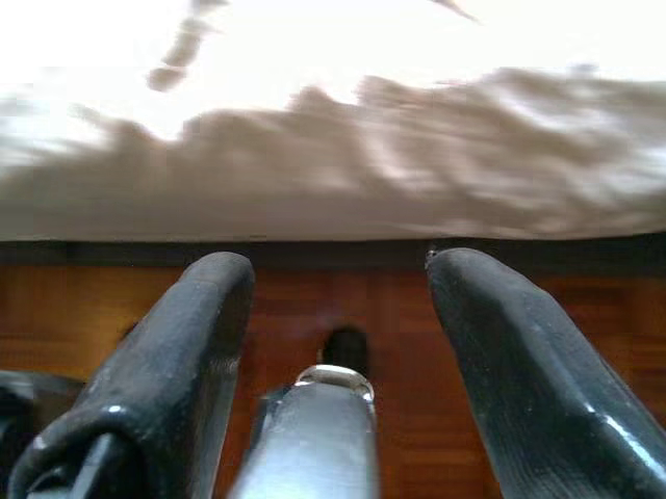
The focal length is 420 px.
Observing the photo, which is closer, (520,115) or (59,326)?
(520,115)

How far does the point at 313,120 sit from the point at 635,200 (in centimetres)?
22.5

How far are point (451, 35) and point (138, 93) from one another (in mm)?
187

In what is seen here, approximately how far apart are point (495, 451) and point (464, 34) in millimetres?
230

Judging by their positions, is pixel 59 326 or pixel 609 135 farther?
pixel 59 326

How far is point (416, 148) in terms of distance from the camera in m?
0.256

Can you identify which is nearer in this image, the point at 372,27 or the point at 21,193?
the point at 372,27

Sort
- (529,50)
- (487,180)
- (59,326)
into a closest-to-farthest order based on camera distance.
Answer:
1. (529,50)
2. (487,180)
3. (59,326)

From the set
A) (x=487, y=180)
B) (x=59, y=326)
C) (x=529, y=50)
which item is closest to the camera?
(x=529, y=50)

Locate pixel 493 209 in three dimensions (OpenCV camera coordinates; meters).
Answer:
(0.114, -0.025, 0.290)

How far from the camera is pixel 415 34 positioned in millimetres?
236

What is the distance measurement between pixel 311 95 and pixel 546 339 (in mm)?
214

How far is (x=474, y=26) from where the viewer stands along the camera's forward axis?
0.233 meters

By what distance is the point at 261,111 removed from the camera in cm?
24.7

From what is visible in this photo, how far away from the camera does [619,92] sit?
0.233 meters

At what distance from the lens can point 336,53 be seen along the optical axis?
9.50 inches

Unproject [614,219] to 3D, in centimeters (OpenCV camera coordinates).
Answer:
(20.8, -1.9, 30.2)

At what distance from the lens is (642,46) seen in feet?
0.737

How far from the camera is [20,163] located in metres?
0.265

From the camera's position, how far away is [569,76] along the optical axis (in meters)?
0.232

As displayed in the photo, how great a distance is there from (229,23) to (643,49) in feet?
0.769

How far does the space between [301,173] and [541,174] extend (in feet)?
0.505

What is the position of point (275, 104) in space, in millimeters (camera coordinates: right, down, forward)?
(-33, -84, 246)
